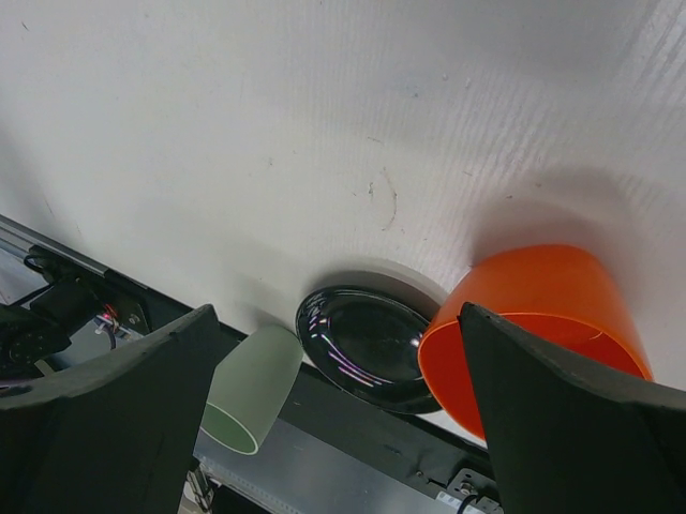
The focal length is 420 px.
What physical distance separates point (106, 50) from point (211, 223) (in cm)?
14.9

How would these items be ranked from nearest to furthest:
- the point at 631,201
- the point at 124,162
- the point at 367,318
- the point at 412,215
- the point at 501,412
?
the point at 501,412 < the point at 631,201 < the point at 412,215 < the point at 367,318 < the point at 124,162

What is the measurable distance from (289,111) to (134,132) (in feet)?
0.52

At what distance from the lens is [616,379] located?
8.0 centimetres

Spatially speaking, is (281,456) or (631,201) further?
(281,456)

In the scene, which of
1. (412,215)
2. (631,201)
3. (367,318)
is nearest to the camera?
(631,201)

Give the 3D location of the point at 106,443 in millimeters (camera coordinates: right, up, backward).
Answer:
(-45, -35, -79)

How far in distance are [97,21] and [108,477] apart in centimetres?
32.4

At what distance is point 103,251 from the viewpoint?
0.49 meters

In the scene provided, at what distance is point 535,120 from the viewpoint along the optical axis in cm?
20.7

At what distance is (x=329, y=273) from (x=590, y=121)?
8.16 inches

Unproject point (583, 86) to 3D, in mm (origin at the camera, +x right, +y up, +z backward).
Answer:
(110, 81, -189)

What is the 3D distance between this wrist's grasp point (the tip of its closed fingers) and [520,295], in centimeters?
9.9

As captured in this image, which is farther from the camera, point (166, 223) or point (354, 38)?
point (166, 223)

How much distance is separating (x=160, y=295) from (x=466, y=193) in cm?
39.4

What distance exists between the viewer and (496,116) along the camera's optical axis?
0.21m

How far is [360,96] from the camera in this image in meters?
0.24

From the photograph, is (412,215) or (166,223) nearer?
(412,215)

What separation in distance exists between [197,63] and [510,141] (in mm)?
205

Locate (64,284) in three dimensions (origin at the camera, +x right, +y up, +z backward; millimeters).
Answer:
(-356, -28, -528)

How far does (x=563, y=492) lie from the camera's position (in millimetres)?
81

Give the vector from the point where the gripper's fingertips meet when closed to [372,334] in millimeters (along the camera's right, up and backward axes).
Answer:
(24, -41, -188)

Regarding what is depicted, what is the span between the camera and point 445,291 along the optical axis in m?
0.30

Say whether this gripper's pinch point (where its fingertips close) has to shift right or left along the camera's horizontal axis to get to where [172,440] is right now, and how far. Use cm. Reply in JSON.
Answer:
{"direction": "left", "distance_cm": 4.4}

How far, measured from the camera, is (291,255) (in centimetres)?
34.9

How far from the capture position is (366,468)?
0.53 m

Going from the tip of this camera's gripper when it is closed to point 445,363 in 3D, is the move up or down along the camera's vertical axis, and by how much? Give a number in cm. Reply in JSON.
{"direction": "down", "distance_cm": 4.4}
